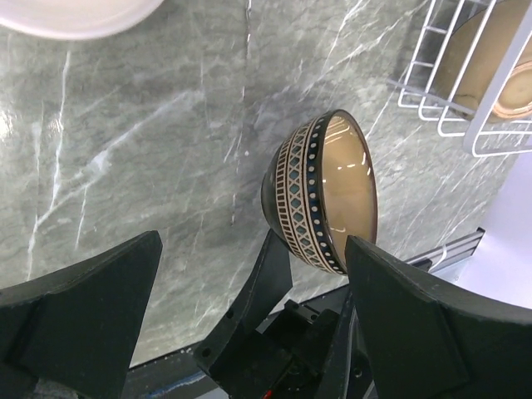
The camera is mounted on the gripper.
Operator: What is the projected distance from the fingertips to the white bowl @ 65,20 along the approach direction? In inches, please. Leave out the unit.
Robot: 2.9
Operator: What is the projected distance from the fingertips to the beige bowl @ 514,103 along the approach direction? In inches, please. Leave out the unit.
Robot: 6.7
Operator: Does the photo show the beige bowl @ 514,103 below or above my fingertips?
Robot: above
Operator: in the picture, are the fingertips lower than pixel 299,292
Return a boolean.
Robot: false
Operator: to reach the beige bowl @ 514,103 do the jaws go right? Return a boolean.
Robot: true
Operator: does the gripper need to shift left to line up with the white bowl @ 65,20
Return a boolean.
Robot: true
